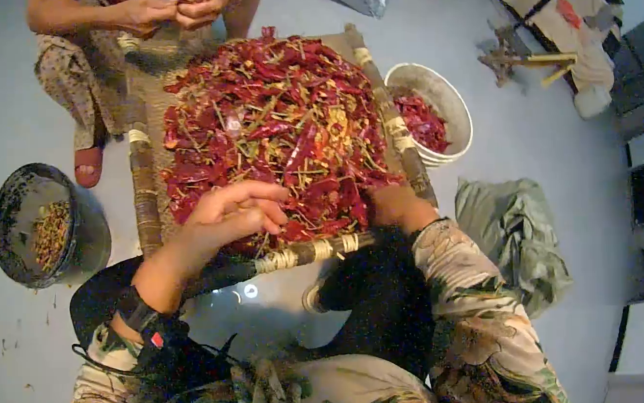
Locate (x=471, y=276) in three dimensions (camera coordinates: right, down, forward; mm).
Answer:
(190, 96, 343)

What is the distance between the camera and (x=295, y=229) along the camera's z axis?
0.542 m

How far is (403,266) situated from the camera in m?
0.477

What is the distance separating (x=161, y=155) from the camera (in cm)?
49.2

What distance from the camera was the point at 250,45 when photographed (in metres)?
0.615

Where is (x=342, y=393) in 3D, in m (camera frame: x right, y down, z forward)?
(0.017, 0.168, 0.225)

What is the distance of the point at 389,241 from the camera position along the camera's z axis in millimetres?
509

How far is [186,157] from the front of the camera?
495mm

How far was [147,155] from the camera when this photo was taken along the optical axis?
0.450 m

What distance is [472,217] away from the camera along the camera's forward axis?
1.004 meters

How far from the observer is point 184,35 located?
576 millimetres

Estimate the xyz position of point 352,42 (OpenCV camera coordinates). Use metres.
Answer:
(0.081, -0.440, 0.751)
